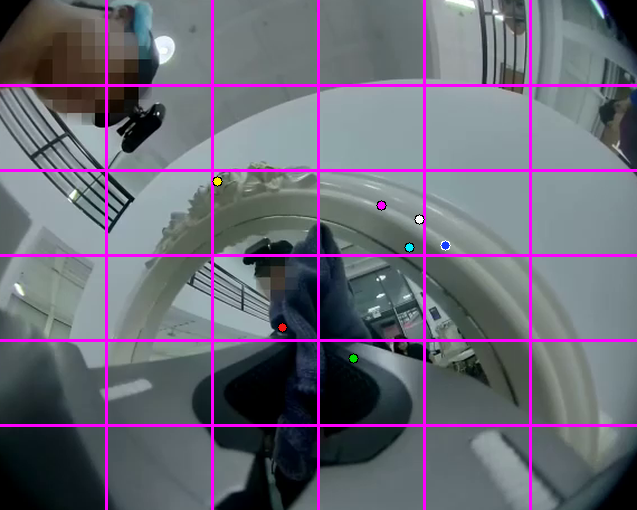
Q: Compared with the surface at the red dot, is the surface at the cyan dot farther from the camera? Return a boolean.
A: true
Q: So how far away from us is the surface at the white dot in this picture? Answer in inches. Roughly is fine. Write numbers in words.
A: four inches
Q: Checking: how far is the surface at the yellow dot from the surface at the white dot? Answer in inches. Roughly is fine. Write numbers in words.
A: nine inches
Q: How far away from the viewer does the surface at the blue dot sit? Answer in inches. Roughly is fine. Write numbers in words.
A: four inches
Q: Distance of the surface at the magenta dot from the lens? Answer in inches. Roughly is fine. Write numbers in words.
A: five inches
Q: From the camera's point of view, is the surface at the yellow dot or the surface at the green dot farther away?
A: the surface at the yellow dot
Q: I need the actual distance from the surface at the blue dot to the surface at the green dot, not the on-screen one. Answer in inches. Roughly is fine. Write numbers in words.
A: three inches
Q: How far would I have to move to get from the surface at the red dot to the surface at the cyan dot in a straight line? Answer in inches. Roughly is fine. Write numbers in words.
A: four inches
